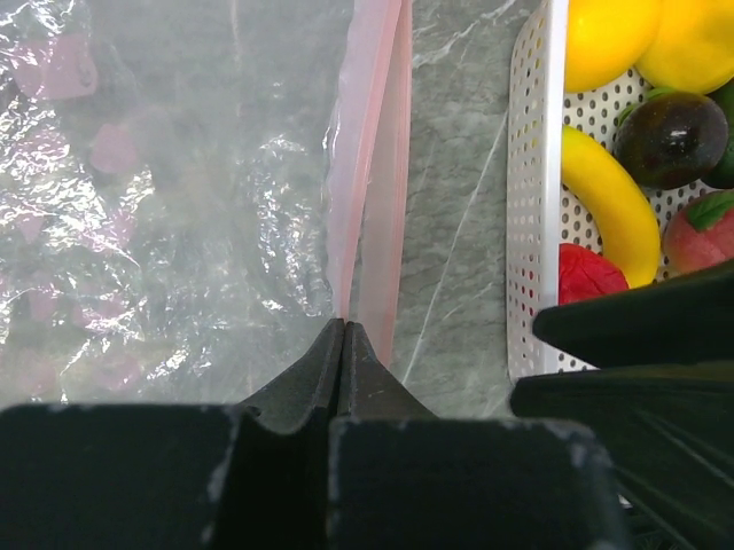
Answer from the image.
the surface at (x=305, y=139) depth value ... 0.292 meters
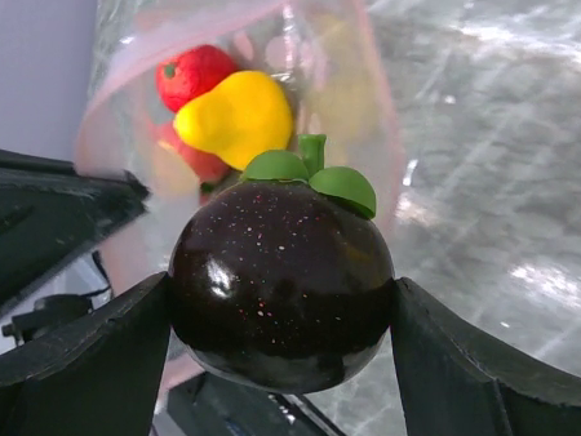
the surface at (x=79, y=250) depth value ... 0.180 meters
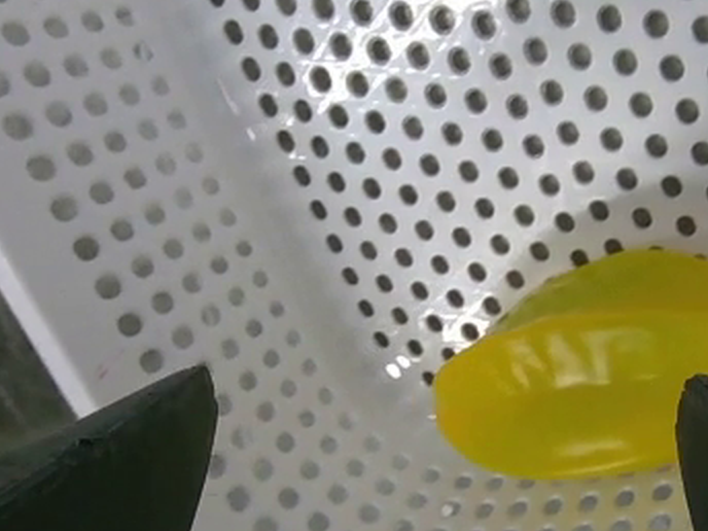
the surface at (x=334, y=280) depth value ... 0.272 meters
